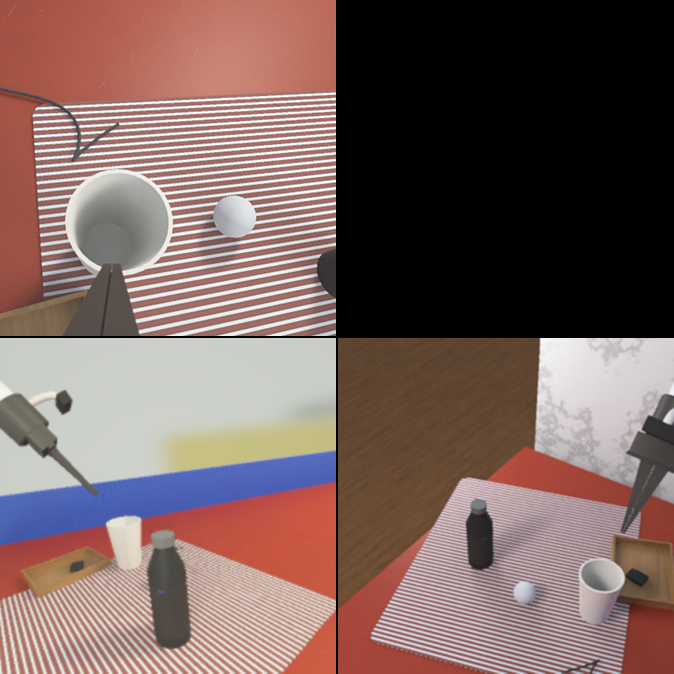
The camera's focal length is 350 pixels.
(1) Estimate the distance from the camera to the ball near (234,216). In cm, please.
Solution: It's roughly 35.2 centimetres from the lens.
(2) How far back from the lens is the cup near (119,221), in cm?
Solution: Around 34.6 centimetres.
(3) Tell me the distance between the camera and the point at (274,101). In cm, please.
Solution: Roughly 48.1 centimetres.
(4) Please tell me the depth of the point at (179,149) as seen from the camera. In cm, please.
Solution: 41.4 centimetres.
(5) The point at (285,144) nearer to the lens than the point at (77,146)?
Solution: no
